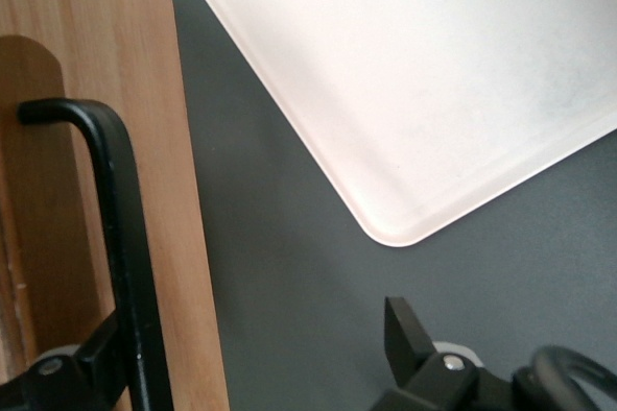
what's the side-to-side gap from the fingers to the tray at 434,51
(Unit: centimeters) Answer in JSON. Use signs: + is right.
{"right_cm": 13.1}
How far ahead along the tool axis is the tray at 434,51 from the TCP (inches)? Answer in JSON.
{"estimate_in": 7.7}
